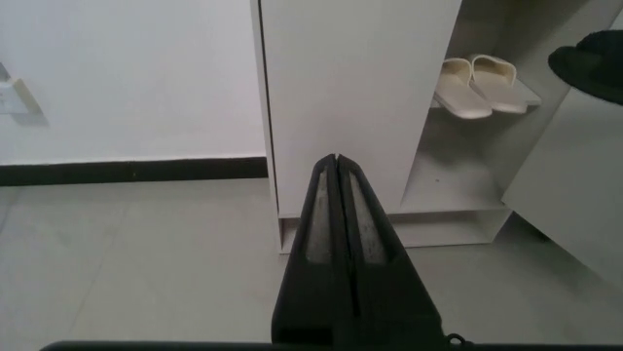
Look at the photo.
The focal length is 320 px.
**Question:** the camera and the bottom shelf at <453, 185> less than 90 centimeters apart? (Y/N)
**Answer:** Y

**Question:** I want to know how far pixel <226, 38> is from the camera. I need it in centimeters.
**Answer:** I'd estimate 65.6 centimeters.

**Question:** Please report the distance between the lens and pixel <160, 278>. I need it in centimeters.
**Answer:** That's 69.7 centimeters.

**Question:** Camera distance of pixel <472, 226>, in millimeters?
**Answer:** 780 millimeters or so.

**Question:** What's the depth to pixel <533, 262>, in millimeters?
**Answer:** That's 744 millimeters.

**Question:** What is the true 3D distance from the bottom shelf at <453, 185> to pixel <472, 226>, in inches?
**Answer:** My estimate is 5.8 inches.

